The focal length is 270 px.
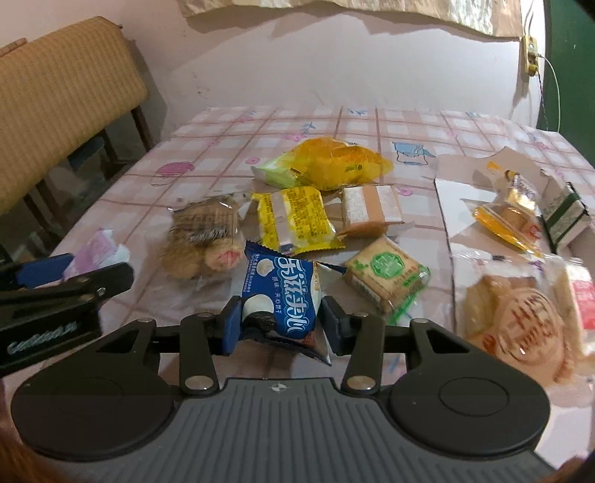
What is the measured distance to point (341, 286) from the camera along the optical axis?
20.4cm

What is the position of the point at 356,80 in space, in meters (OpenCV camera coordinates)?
(0.266, -0.544, 0.837)

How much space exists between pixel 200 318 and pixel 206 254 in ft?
0.44

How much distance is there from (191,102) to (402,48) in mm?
859

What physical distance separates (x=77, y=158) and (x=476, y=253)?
1.04 meters

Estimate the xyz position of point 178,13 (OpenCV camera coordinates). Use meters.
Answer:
(-0.396, -0.846, 0.741)

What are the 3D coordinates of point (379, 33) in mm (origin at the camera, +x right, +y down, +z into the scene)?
(325, -667, 689)

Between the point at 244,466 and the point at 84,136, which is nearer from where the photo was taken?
the point at 244,466

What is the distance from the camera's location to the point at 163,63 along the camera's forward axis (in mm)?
913

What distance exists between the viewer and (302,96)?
93.2cm

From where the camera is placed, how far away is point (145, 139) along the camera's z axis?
40.51 inches

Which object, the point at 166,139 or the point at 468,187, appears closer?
the point at 468,187

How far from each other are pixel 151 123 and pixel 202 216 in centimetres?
117.1

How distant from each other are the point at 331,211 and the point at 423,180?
0.414ft

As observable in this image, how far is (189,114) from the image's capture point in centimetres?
107.7

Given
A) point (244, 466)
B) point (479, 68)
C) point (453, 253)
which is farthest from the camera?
point (479, 68)

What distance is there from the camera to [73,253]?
27.4cm

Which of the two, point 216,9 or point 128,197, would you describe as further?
point 216,9

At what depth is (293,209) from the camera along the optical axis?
0.848 ft

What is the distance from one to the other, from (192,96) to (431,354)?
1202 mm

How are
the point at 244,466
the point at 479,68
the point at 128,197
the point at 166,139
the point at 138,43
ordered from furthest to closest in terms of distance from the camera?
the point at 138,43, the point at 479,68, the point at 166,139, the point at 128,197, the point at 244,466

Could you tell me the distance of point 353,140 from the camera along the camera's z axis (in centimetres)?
37.8

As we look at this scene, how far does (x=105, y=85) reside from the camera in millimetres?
686
